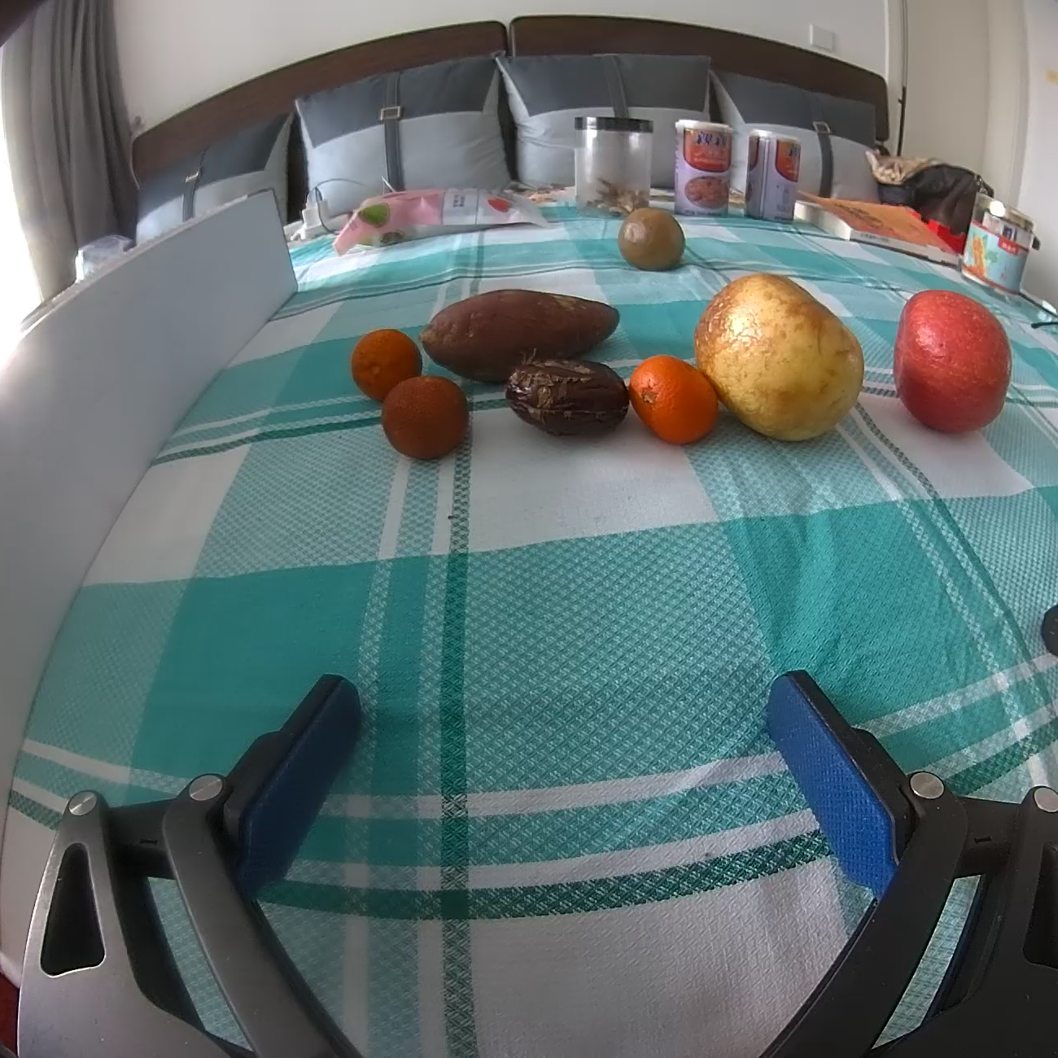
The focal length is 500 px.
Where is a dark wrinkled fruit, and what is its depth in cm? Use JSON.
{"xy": [565, 398], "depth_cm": 16.8}
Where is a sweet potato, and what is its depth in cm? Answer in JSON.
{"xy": [479, 336], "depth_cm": 18.9}
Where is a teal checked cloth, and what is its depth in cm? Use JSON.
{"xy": [565, 846], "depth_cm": 9.0}
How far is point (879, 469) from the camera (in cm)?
16.4
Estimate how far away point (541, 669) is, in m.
0.119
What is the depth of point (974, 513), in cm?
14.6
